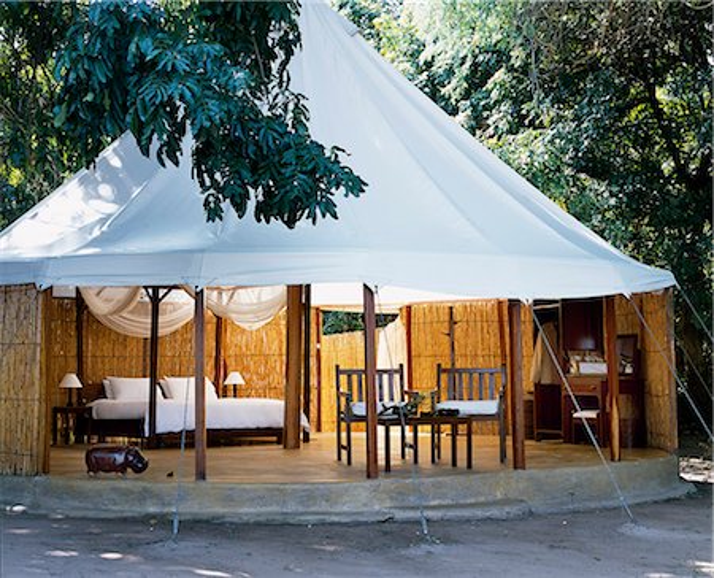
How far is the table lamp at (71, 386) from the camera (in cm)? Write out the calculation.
Edge pixels: (70, 372), (70, 406)
True size ≈ 34.2 cm
Apparent size = 406 - 372 = 34 px
Focal length ≈ 980 px
Distance from the camera = focal length * true size / apparent size = 980 * 34.2 / 34 = 985.8 cm
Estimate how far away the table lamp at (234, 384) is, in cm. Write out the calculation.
Edge pixels: (243, 377), (231, 395)
True size ≈ 23.5 cm
Apparent size = sqrt((243 - 231)^2 + (395 - 377)^2) = 22 px
Distance from the camera = focal length * true size / apparent size = 980 * 23.5 / 22 = 1046.8 cm
